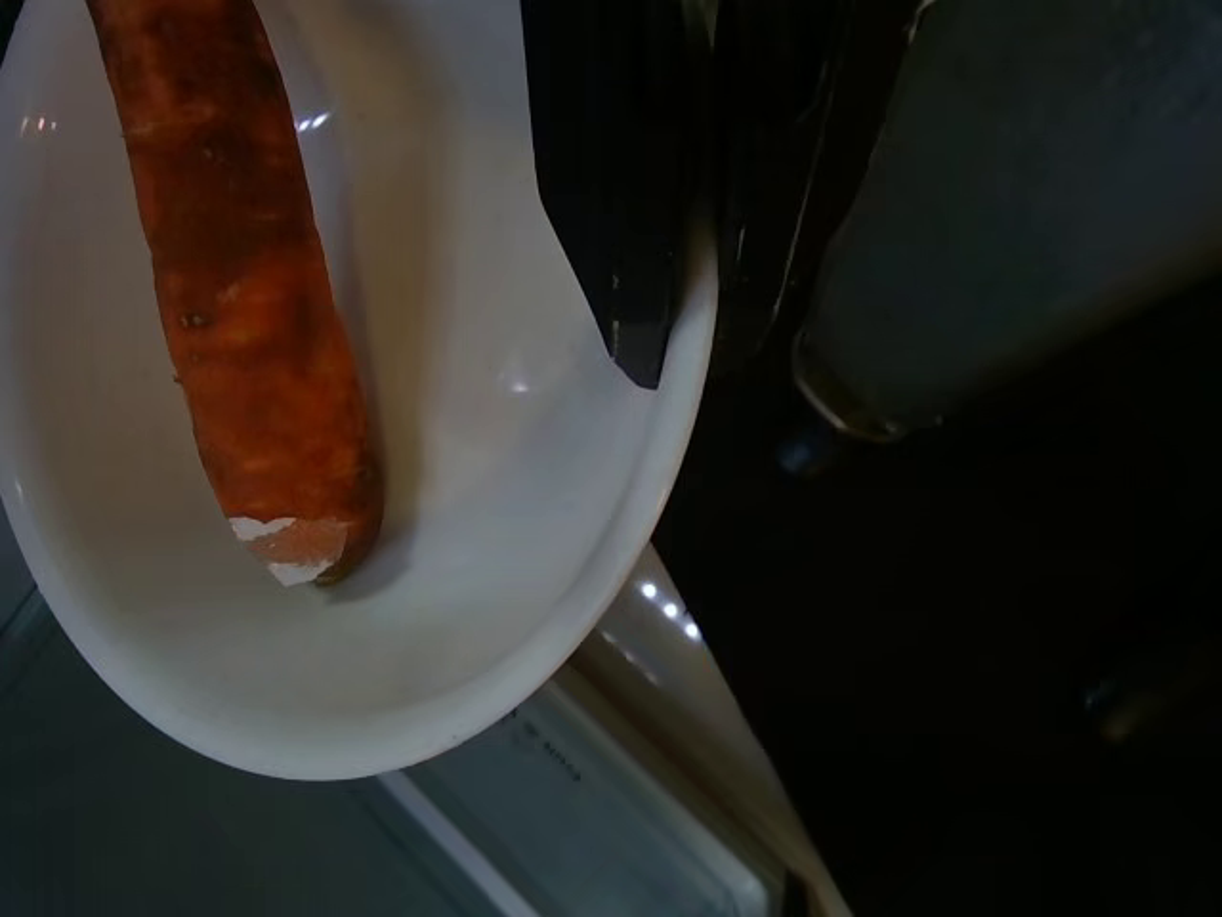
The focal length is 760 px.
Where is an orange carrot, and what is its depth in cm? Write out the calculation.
Location: (239, 287)
Endpoints: (158, 304), (325, 261)
Span in the image = √((325 − 158)² + (304 − 261)²) = 172 px
Physical span ≈ 2.8 cm
Depth = focal length × physical span / span in the image = 760 × 2.8 / 172 = 12.4 cm
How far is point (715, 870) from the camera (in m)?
0.528
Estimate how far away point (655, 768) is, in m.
0.573
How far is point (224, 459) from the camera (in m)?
0.131
